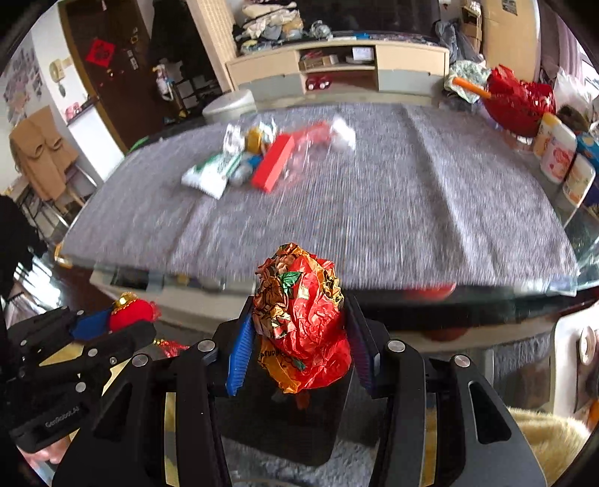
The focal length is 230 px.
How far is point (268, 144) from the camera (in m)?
0.304
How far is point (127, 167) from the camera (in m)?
0.497
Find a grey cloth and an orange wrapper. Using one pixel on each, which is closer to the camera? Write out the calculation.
Grey cloth: at (431, 202), depth: about 21.9 cm
Orange wrapper: at (298, 300), depth: about 9.8 cm
Compare the depths: 9.8 < 21.9
Closer to the camera: orange wrapper
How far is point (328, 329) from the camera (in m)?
0.101
